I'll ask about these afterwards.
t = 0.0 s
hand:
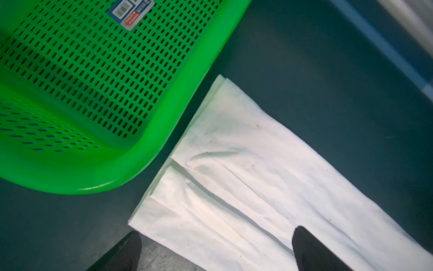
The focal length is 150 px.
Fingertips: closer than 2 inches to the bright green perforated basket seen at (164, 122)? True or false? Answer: False
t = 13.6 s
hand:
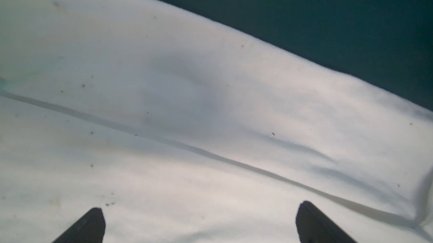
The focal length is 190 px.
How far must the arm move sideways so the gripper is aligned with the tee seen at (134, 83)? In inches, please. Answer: left by 1.8
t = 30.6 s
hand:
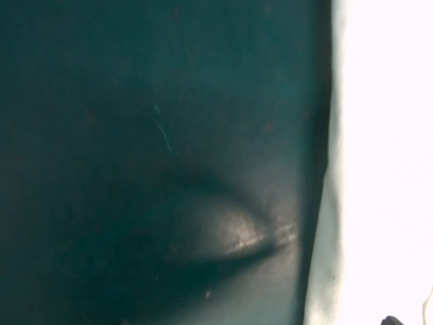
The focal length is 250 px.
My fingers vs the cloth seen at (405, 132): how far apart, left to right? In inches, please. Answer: right by 3.0
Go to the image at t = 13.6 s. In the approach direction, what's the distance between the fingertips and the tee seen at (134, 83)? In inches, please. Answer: 3.1
